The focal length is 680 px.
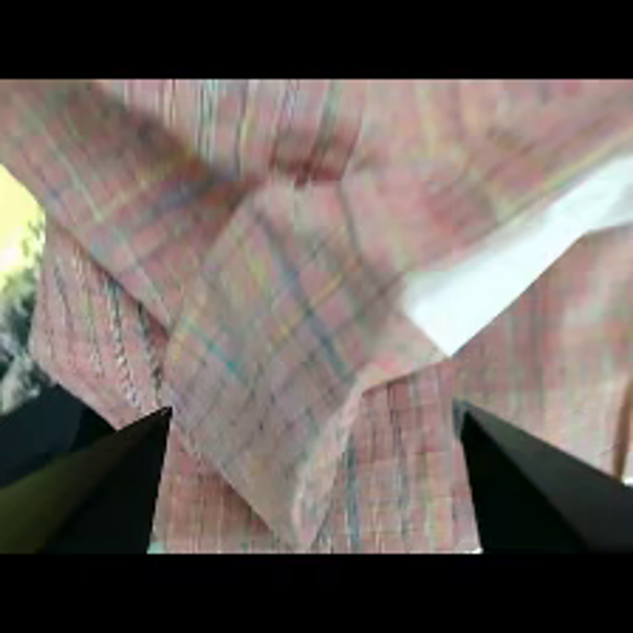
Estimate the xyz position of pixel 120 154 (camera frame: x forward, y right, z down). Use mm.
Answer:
(261, -67, -67)

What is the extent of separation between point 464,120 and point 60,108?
0.537 feet

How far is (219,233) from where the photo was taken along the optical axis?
27.6 cm

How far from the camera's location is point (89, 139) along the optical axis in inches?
10.14

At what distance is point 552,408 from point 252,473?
0.460 feet

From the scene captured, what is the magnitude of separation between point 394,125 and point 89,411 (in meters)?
0.177

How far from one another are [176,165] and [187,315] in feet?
0.198

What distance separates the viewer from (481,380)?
0.985 ft

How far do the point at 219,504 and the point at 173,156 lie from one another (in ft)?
0.490

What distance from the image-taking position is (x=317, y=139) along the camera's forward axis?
0.899 ft

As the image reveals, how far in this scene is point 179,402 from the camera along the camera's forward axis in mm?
292

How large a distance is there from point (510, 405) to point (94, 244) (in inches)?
7.57

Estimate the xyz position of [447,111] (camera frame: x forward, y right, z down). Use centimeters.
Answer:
(28.6, 6.4, -9.1)

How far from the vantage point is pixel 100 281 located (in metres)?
0.272

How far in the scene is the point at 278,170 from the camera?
0.900 feet

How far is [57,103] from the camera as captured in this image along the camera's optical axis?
0.253 meters

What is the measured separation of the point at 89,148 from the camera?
25.8 cm

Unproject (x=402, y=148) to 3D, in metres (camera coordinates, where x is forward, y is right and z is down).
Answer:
(0.284, 0.045, -0.075)
